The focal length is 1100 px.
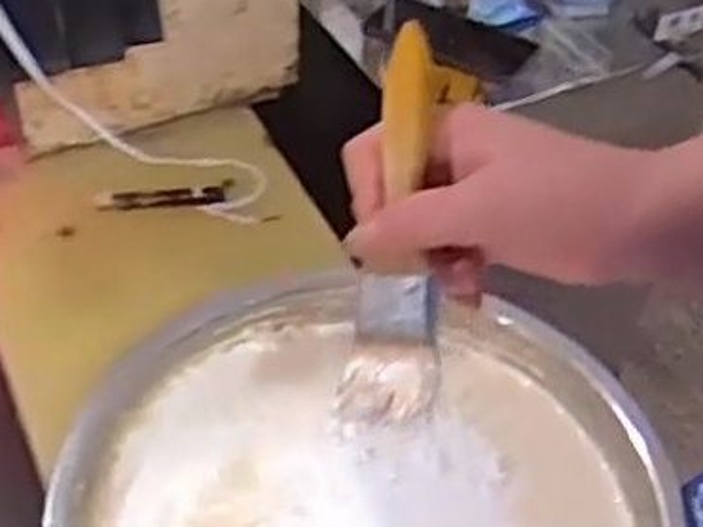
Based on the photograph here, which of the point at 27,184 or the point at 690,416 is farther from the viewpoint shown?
the point at 690,416

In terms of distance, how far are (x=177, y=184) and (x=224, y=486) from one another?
1.145 ft

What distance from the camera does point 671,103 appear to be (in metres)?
1.516

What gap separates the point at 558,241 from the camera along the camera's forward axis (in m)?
0.424

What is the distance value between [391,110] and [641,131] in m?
1.156

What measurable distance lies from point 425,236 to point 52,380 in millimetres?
494

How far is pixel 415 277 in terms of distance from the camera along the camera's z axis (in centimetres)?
42.9

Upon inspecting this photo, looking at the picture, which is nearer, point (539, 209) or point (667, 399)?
point (539, 209)

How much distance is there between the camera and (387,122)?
0.436 meters

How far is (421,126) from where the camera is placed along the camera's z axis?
0.434 m

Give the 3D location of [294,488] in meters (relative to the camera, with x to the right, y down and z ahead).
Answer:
(-0.033, 0.131, 0.643)

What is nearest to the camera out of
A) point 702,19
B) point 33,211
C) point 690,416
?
point 33,211

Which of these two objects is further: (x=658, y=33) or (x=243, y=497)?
(x=658, y=33)

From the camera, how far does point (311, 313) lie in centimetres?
72.0

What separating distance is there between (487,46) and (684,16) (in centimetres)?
20.5

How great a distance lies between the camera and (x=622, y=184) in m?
0.423

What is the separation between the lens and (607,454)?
655mm

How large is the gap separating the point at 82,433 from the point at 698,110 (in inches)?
44.85

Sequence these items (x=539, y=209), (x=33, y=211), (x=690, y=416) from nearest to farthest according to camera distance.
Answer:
(x=539, y=209), (x=33, y=211), (x=690, y=416)

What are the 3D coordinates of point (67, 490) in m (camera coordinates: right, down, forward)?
(-0.155, 0.124, 0.601)

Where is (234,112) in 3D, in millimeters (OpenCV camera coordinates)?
(-107, -137, 998)

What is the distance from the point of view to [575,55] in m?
1.161

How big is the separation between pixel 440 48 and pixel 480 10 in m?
0.119
